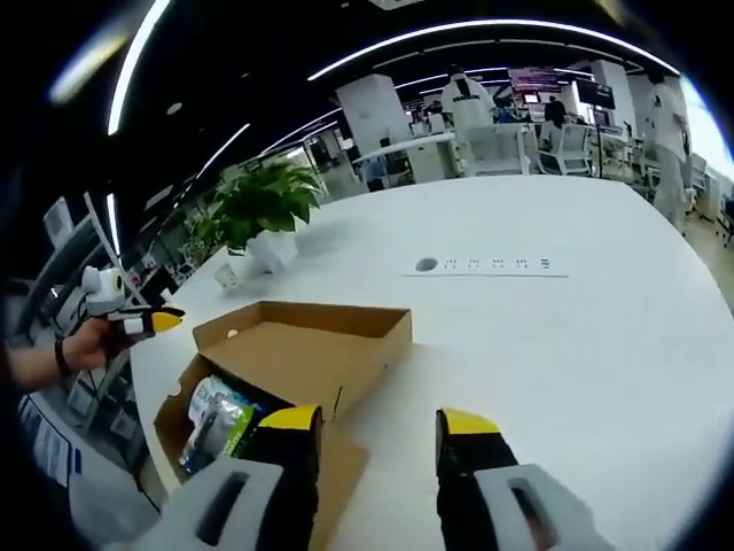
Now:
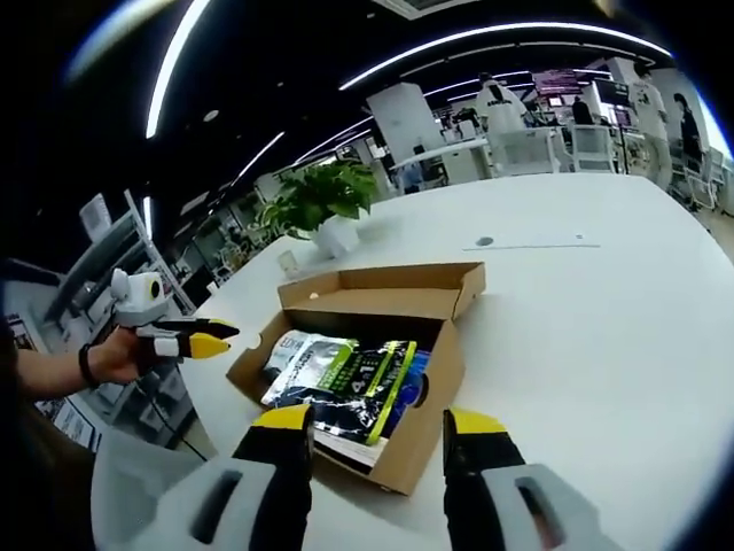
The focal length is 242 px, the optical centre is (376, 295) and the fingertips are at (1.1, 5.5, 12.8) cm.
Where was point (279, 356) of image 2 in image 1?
[195, 408]
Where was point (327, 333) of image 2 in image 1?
[235, 386]
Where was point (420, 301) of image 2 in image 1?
[330, 358]
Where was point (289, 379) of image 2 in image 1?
[199, 440]
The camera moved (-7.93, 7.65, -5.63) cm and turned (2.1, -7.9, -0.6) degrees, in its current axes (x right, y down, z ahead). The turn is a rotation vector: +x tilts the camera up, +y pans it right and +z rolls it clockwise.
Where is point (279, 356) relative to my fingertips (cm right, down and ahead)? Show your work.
Match in image 1: (195, 408)
Lens distortion: too large to triangulate
Depth: about 32.7 cm
Right of the camera: about -14.3 cm
Down from the camera: about 9.0 cm
From the fingertips = (right, down, depth) - fingertips = (-14.3, 9.0, 32.7) - (1.1, 5.5, 12.8) = (-15.4, 3.5, 19.9) cm
Between the fingers? no
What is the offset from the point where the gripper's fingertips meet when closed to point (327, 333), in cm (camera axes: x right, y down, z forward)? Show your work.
Match in image 1: (235, 386)
Lens distortion: too large to triangulate
Depth: about 34.9 cm
Right of the camera: about -7.3 cm
Down from the camera: about 5.7 cm
From the fingertips = (right, down, depth) - fingertips = (-7.3, 5.7, 34.9) - (1.1, 5.5, 12.8) = (-8.4, 0.2, 22.1) cm
Between the fingers? no
